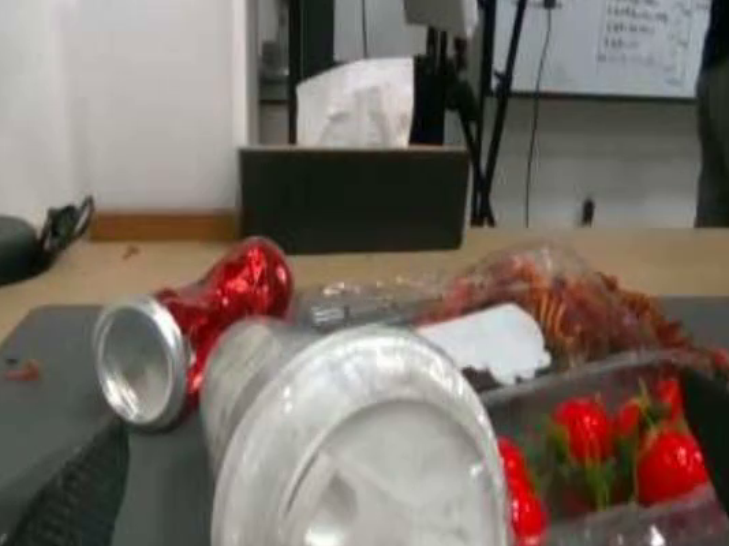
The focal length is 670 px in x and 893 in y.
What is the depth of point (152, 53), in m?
0.71
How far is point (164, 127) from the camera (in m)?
0.73
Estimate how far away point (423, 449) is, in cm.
19.0
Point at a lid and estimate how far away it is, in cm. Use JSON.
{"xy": [358, 526], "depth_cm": 18.2}
